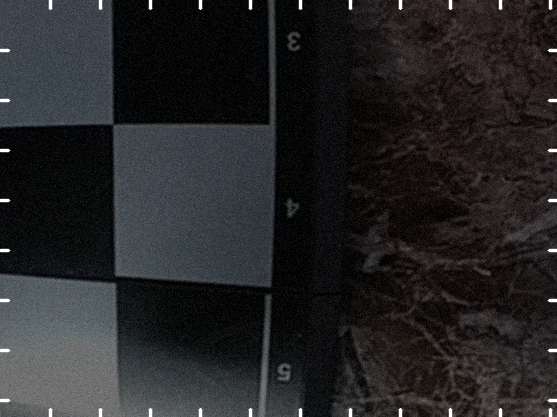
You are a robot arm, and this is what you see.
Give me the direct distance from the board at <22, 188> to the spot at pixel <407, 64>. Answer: Somewhere around 86 millimetres.
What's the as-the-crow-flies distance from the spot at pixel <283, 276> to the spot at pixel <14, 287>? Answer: About 60 millimetres.
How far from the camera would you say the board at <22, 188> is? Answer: The board at <22, 188> sits about 129 millimetres away.
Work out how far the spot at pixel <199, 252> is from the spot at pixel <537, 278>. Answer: approx 74 millimetres
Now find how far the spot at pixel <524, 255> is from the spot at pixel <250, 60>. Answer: I'd say 71 millimetres.
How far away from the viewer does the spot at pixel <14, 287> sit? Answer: I'd estimate 133 millimetres.
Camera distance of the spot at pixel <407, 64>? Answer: About 132 millimetres.
